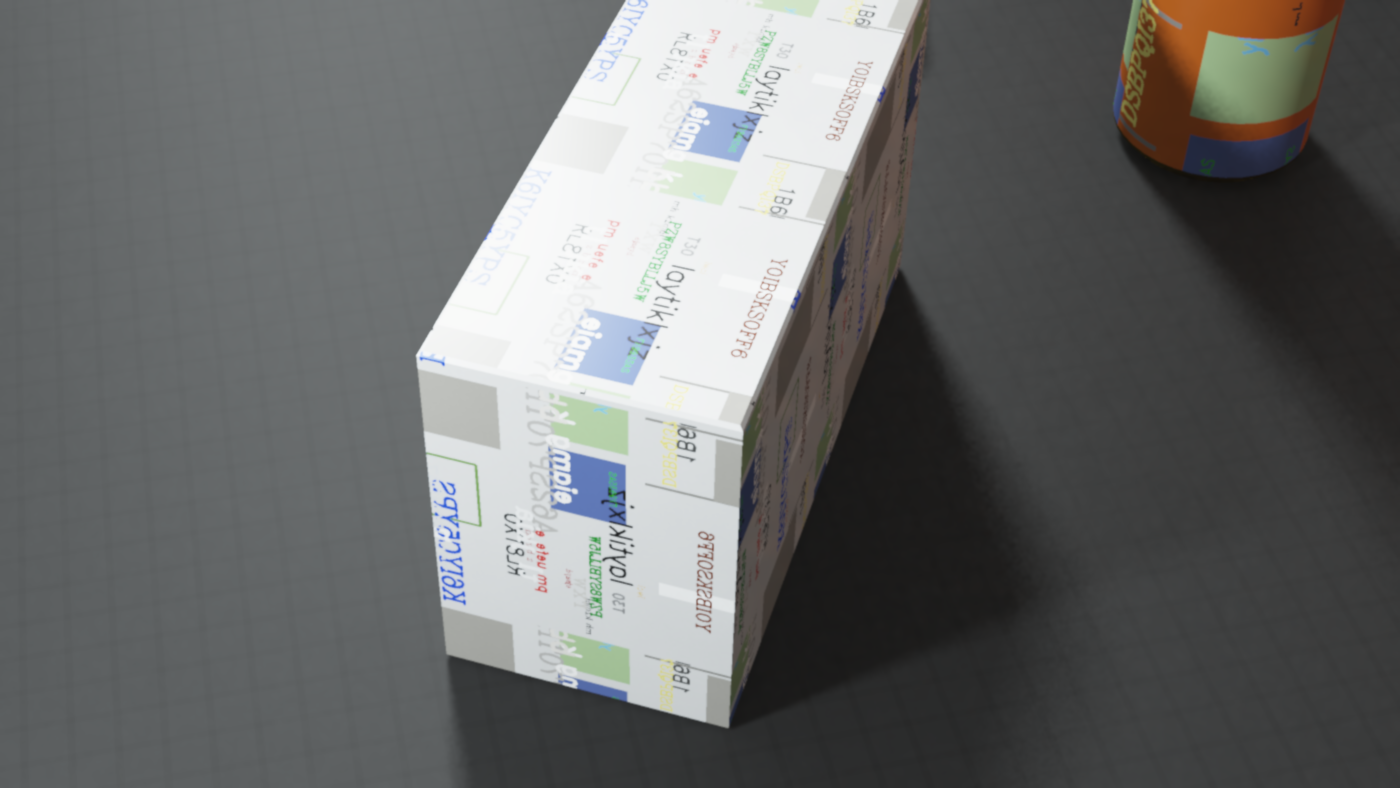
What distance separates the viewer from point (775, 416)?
0.415m

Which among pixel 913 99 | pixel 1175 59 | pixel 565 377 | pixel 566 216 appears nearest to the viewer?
pixel 565 377

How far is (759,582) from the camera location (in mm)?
442

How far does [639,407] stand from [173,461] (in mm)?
157

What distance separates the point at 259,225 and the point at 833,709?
21.0 centimetres

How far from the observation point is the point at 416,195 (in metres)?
0.569

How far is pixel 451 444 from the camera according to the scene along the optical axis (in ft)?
1.349

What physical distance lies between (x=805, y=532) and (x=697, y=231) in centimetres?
9.3

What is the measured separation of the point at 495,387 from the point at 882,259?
0.147 metres

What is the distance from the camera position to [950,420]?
513 millimetres

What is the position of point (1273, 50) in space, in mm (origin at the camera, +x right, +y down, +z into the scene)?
(145, -87, 545)

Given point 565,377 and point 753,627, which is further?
point 753,627

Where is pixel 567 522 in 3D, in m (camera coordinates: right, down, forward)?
(-0.026, 0.025, 0.417)

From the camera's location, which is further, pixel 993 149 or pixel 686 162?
pixel 993 149

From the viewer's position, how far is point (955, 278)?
0.550 meters

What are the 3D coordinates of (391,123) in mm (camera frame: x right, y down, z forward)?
(-85, -74, 591)

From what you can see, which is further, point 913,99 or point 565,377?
point 913,99

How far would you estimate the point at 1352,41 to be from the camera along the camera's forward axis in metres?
0.628

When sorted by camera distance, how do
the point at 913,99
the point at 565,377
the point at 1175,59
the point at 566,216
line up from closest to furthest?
the point at 565,377
the point at 566,216
the point at 913,99
the point at 1175,59

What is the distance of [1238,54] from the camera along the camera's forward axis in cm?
54.6

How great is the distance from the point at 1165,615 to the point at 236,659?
0.201m

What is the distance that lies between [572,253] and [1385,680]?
0.648 feet

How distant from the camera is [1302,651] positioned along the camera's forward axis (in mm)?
465
